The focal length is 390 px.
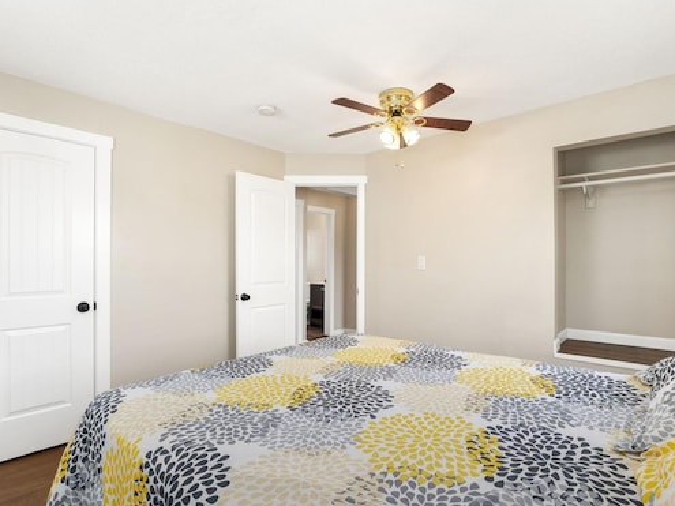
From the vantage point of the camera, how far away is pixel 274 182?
390cm

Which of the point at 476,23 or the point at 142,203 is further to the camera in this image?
the point at 142,203

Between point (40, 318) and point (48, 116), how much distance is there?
133cm

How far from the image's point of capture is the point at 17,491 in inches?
84.8

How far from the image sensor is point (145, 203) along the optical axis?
124 inches

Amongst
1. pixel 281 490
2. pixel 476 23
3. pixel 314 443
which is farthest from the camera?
pixel 476 23

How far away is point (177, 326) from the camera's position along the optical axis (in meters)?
3.31

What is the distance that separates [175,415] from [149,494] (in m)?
0.30

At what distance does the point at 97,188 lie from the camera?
2.89m

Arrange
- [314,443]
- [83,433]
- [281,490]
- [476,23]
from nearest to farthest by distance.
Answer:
[281,490] < [314,443] < [83,433] < [476,23]

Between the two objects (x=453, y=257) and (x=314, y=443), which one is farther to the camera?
(x=453, y=257)

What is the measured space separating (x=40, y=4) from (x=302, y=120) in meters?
1.70

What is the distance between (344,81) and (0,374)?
2804mm

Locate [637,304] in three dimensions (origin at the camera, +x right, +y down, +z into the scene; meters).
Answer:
(2.79, 0.48, 3.41)

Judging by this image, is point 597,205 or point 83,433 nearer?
point 83,433

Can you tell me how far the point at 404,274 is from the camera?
376 centimetres

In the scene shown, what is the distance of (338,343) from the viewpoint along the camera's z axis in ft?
8.08

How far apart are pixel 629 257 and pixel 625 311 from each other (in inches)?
20.3

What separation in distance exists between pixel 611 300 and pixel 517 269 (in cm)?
134

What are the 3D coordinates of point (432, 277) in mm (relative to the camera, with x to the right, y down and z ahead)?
(899, 233, 3553)

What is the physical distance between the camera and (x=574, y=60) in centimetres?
221

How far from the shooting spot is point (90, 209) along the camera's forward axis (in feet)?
9.39

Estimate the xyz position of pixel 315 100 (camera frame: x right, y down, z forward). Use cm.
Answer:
(-15, -109, 282)
